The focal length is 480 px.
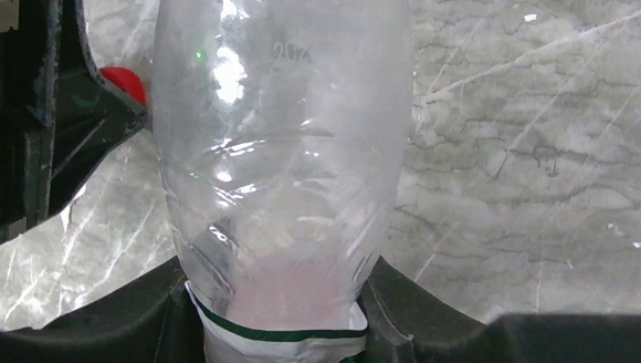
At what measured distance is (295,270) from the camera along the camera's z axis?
88 millimetres

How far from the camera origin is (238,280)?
9.0 centimetres

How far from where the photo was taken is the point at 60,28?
137 mm

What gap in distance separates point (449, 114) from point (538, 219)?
5.5 centimetres

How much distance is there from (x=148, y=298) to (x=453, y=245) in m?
0.15

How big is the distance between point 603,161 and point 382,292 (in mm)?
140

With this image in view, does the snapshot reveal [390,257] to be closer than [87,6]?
Yes

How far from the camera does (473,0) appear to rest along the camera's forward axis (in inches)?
7.57

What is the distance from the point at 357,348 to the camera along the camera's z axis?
0.290 ft

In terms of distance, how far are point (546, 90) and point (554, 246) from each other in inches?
2.45

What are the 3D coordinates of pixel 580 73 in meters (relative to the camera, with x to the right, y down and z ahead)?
(0.099, -0.041, 0.185)

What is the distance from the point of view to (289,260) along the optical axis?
0.09 meters

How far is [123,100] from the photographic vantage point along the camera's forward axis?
0.21m

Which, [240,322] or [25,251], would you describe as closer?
[240,322]

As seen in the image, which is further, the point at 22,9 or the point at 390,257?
the point at 390,257

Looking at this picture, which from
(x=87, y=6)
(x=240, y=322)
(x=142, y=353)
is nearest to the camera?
(x=142, y=353)

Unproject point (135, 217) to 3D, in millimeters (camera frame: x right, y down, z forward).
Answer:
(-99, 19, 254)

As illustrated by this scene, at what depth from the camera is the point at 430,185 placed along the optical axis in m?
0.21

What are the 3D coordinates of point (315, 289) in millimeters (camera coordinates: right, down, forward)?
(-1, 20, 88)

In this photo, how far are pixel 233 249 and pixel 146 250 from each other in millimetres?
182

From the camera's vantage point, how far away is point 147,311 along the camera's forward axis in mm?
79

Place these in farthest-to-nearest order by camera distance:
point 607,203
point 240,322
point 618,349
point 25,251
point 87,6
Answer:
point 25,251
point 87,6
point 607,203
point 240,322
point 618,349
